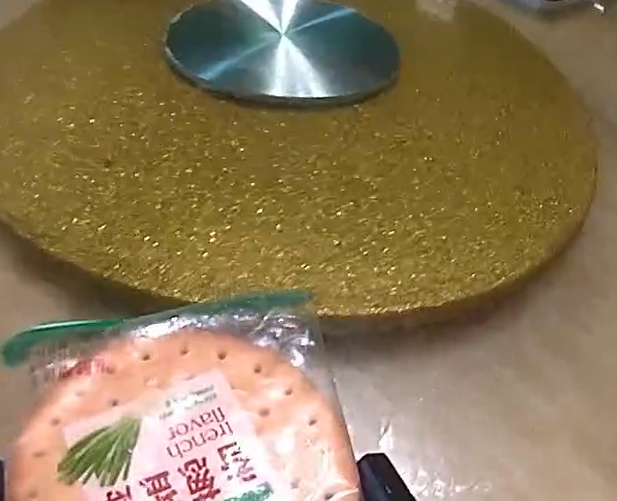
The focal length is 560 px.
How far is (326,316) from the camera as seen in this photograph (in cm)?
16.6

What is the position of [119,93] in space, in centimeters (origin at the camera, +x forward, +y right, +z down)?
(23.1, -8.1, -7.3)

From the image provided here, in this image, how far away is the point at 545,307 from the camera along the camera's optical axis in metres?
0.201

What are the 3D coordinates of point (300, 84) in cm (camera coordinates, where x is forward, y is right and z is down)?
(24.0, -0.1, -7.4)

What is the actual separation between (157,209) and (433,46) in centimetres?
18.9

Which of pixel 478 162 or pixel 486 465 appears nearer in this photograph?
pixel 486 465

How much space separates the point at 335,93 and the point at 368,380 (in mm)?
128

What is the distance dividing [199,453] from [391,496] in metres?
0.039

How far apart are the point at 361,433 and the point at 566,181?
0.484 ft

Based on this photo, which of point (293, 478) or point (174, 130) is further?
point (174, 130)

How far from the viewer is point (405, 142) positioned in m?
0.226

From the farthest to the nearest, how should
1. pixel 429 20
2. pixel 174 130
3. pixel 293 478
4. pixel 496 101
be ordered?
1. pixel 429 20
2. pixel 496 101
3. pixel 174 130
4. pixel 293 478

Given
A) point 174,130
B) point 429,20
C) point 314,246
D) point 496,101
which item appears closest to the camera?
point 314,246

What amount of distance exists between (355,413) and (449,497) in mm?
40

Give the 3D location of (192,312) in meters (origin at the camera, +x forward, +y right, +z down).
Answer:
(0.129, -0.028, 0.015)

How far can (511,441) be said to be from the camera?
0.540ft

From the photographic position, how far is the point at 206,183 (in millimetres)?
198

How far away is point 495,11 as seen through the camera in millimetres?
354

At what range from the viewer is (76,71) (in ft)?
0.796

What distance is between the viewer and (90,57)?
25.3cm

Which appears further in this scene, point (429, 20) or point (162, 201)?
point (429, 20)

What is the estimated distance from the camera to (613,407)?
0.177m
